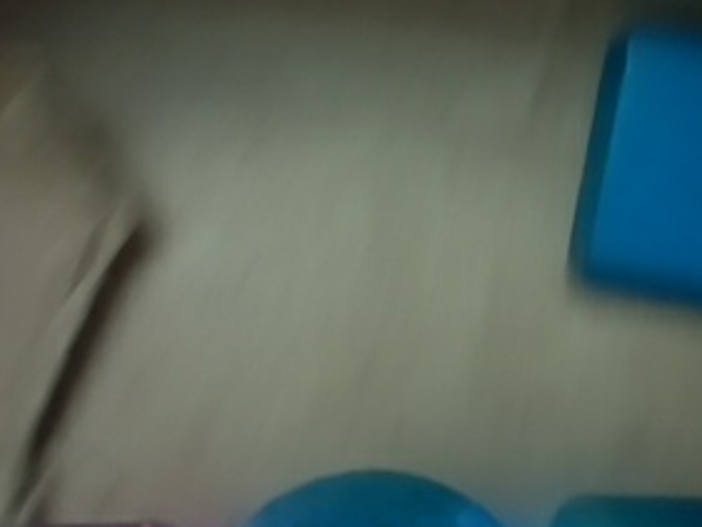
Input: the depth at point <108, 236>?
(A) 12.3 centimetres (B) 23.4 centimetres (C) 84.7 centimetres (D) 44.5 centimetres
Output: A
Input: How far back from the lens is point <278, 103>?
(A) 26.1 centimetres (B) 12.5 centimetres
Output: B
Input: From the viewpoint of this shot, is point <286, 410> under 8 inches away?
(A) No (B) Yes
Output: B
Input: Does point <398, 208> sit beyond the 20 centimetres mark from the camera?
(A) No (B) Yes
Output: A
